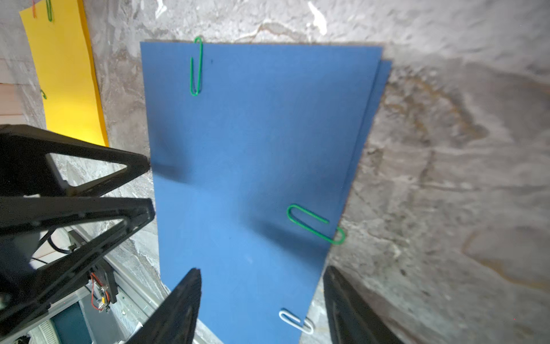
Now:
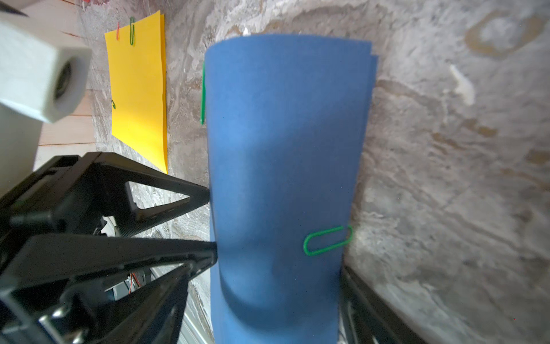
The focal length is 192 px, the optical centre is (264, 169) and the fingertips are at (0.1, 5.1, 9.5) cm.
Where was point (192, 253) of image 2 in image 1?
[123, 209]
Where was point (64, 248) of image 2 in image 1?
out of view
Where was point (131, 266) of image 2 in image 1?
[49, 225]
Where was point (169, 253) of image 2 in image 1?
[94, 209]
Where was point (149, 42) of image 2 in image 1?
[68, 15]
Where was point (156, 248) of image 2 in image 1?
[77, 205]
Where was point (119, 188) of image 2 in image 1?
[38, 161]
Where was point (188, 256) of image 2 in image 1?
[119, 211]
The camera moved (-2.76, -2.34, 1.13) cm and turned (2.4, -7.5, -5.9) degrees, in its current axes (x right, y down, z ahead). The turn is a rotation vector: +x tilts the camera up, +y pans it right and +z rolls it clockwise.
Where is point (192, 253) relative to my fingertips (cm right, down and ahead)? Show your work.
Same point in image 1: (123, 209)
Lens distortion: small
With the camera's turn undone = (123, 209) rotated by (-2.4, 7.5, 5.9) degrees = (154, 201)
Shift in y = 201 − 253 = -52 px
Pixels from centre = 201 − 169 = 32 px
Depth = (focal length × move down − pixels from centre × move ahead) ÷ shift = (192 × (-2.34) − 32 × 1.13) ÷ (-52) = (-449.28 − 36.16) ÷ (-52) = -485.44 ÷ (-52) = 9.3 cm
Right of the camera ≈ -3.5 cm
Down from the camera ≈ 3.8 cm
From the fingertips = (right, down, depth) − fingertips = (-3.5, 3.8, 9.3) − (0.1, 5.1, 9.5) = (-3.6, -1.3, -0.2) cm
Between the fingers? maybe
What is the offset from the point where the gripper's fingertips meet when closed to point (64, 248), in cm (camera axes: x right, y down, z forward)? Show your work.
Same point in image 1: out of view, so can't triangulate
Estimated depth ≈ 7.5 cm
Right of the camera ≈ -7.9 cm
Down from the camera ≈ 2.9 cm
From the fingertips = (right, down, depth) − fingertips = (-7.9, 2.9, 7.5) − (0.1, 5.1, 9.5) = (-8.0, -2.2, -2.0) cm
Between the fingers? no
